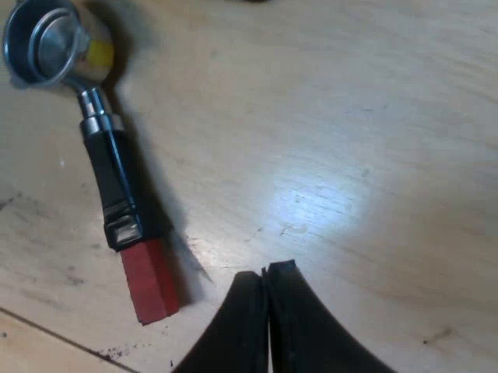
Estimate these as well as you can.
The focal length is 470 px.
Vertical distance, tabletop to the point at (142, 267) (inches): 1
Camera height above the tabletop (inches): 11
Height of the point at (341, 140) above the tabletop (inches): 0
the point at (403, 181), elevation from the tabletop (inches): 0
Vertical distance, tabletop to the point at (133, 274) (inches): 1
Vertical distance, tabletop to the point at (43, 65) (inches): 1
